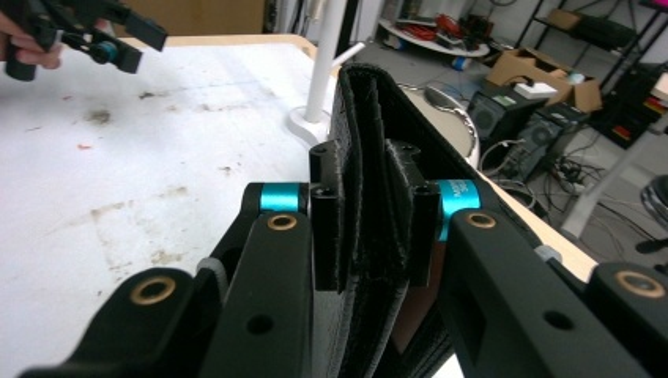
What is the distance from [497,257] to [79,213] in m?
0.316

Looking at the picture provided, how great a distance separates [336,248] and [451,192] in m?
0.033

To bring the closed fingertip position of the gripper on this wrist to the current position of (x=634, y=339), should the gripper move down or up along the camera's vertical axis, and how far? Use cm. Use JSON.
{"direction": "down", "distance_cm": 1.7}

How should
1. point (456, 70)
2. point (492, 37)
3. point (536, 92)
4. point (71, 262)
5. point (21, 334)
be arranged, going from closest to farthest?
point (21, 334) → point (71, 262) → point (536, 92) → point (456, 70) → point (492, 37)

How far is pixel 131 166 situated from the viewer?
32.5cm

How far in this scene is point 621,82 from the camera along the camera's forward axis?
7.176 ft

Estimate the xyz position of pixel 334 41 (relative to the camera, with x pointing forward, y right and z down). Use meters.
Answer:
(0.365, 0.001, -0.157)

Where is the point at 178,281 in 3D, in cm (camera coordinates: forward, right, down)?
(6.0, -2.7, 1.6)

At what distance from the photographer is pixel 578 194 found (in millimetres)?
1629

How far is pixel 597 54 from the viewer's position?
2446mm

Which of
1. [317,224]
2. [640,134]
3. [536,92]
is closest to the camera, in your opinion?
[317,224]

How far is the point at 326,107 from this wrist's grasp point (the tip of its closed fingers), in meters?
0.392

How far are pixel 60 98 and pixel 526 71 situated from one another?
2.457 m

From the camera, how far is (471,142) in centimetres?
27.9

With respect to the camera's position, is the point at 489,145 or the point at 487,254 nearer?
the point at 487,254

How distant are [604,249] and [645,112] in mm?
1275

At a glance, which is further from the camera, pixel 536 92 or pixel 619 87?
pixel 619 87

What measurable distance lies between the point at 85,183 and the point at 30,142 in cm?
8.2

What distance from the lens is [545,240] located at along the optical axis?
38.7cm

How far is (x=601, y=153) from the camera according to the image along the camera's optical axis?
206.2 centimetres

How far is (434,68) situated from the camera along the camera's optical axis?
2658mm

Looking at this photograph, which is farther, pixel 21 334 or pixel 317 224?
pixel 21 334

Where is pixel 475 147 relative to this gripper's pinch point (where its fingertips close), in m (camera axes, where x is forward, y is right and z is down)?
(0.165, 0.106, -0.040)

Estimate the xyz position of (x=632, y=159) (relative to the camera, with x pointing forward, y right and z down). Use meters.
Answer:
(1.390, 1.222, -0.117)

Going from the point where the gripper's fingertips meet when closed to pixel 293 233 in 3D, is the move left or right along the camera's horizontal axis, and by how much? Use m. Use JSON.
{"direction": "left", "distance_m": 0.017}

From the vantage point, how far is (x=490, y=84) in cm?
240.2

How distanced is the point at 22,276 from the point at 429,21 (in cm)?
309.7
